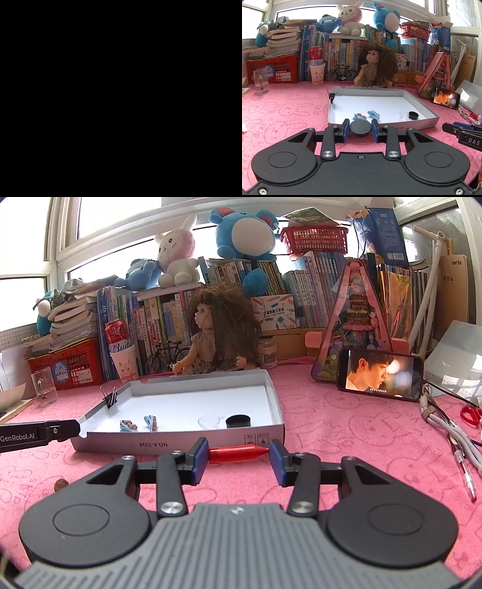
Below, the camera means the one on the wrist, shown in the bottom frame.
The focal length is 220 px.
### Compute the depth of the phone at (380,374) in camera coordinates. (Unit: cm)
Roughly 34.4 cm.

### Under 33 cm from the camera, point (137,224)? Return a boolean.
False

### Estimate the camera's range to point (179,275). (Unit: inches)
About 23.3 in from the camera.

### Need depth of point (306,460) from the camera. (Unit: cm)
About 8.9 cm.

